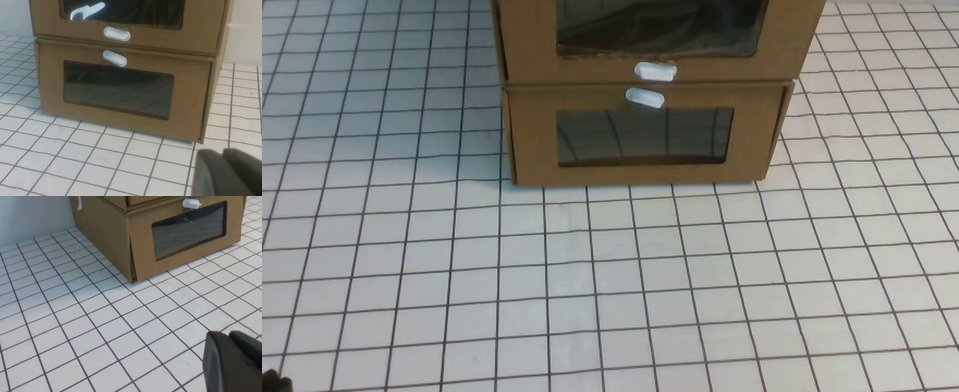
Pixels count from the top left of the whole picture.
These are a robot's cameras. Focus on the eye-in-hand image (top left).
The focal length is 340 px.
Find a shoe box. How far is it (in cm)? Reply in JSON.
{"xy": [206, 5], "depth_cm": 41.8}
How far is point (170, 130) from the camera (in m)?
0.535
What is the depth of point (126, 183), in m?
0.461
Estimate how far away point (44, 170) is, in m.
0.488
